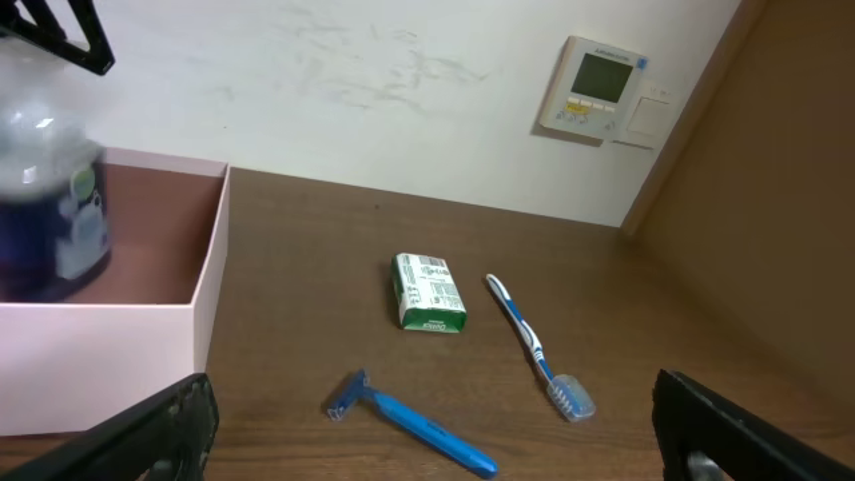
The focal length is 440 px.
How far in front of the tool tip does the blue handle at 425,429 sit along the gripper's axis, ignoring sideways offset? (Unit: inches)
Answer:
5.3
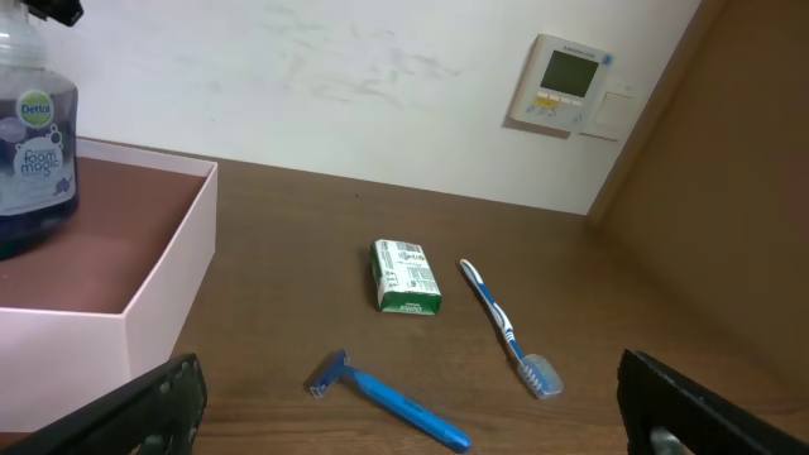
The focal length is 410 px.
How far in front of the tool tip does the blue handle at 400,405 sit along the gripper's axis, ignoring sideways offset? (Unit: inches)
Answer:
5.3
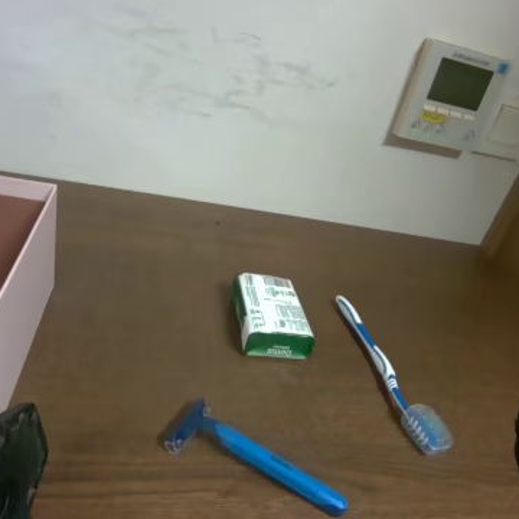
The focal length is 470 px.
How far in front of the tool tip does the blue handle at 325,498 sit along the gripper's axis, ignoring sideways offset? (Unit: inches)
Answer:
4.7
